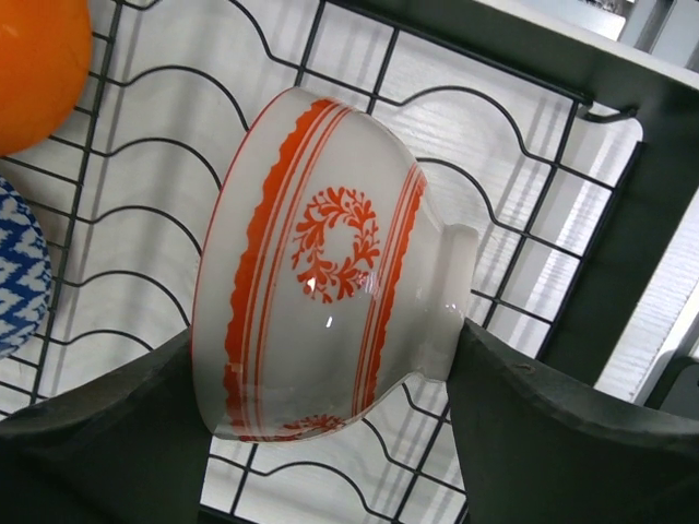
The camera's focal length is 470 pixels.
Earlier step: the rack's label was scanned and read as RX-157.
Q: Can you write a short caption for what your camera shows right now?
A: A gripper holds a white bowl with orange-red decoration over a black wire dish rack.
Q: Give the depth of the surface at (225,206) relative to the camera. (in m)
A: 0.098
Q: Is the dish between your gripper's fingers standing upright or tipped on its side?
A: Tipped on its side
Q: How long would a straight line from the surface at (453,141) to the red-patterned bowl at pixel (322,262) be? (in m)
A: 0.160
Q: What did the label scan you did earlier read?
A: The label read RX-157.
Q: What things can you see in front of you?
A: A patterned bowl, a wire rack, an orange rounded object, a blue-and-white patterned item and dark gripper fingers
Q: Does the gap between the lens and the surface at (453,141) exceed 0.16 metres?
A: yes
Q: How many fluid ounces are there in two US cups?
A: 16 fluid ounces
